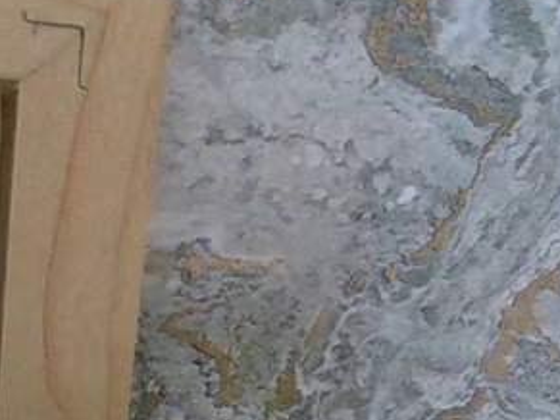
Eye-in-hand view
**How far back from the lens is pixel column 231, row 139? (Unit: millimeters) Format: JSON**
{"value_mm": 99}

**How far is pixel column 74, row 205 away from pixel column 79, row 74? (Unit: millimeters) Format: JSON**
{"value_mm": 14}

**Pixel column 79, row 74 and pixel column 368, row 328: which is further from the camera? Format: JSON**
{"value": "pixel column 368, row 328"}

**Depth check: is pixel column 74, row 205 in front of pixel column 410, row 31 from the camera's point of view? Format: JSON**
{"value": true}

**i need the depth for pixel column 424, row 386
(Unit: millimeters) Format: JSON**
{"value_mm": 112}

